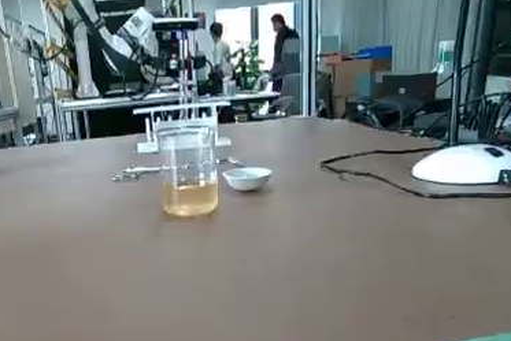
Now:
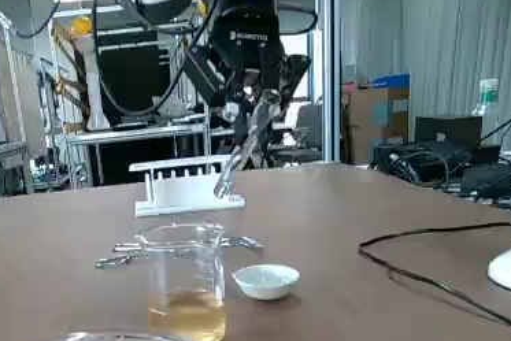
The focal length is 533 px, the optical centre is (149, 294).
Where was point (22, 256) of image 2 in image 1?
[47, 178]
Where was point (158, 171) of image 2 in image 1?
[157, 115]
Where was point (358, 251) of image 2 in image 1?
[320, 165]
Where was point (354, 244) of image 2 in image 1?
[317, 162]
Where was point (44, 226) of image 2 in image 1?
[59, 162]
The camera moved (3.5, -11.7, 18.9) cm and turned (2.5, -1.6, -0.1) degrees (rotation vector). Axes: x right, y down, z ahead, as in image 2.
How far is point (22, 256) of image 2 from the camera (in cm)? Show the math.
In image 1: (47, 178)
Lens distortion: small
With the camera's turn undone = (47, 178) rotated by (-2.5, 1.6, 0.1) degrees = (63, 202)
Disparity in y = 202 - 256 = -54 px
Pixels from centre = 202 - 294 = -92 px
Depth = (focal length · move down - pixels from centre · move ahead) / disparity = (533 · (-11.7) - (-92) · 18.9) / (-54) = (-6236.1 - (-1738.8)) / (-54) = -4497.3 / (-54) = 83.3 cm
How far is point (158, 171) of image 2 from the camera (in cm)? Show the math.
In image 1: (157, 115)
Lens distortion: small
With the camera's turn undone = (157, 115) rotated by (-2.5, 1.6, 0.1) degrees = (172, 140)
Disparity in y = 140 - 171 = -31 px
Pixels from centre = 140 - 294 = -154 px
Depth = (focal length · move down - pixels from centre · move ahead) / disparity = (533 · (-11.7) - (-154) · 18.9) / (-31) = (-6236.1 - (-2910.6)) / (-31) = -3325.5 / (-31) = 107.3 cm
